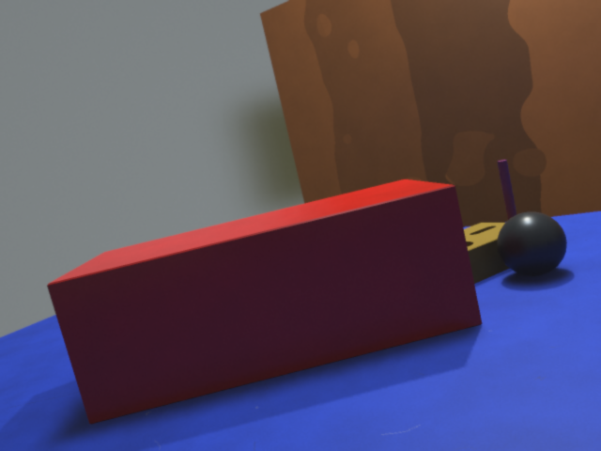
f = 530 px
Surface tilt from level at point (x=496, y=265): 90°
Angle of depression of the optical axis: 8°
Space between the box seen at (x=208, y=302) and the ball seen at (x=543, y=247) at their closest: 43 mm
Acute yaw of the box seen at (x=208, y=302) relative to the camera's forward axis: 88°
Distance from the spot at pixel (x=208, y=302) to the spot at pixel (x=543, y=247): 210 mm
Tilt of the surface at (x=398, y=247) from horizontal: 90°
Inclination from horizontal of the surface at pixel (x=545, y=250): 88°
